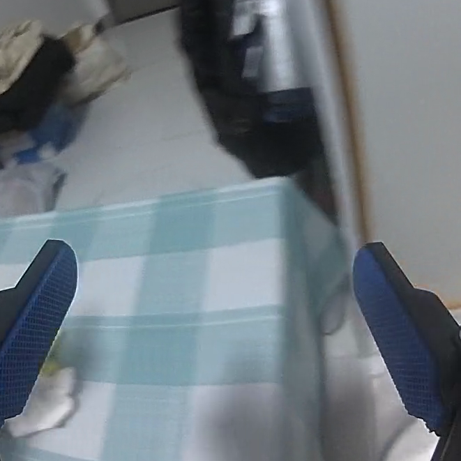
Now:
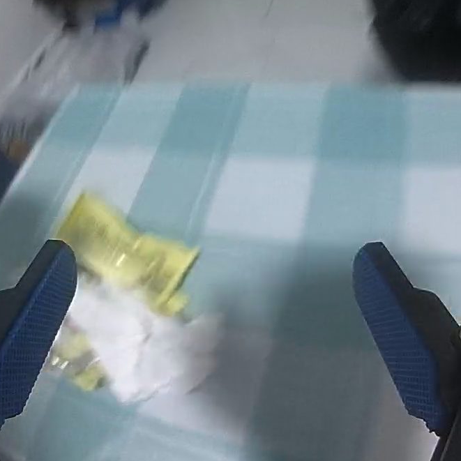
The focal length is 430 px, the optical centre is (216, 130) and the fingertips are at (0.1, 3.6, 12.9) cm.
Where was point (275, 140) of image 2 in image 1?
[121, 241]
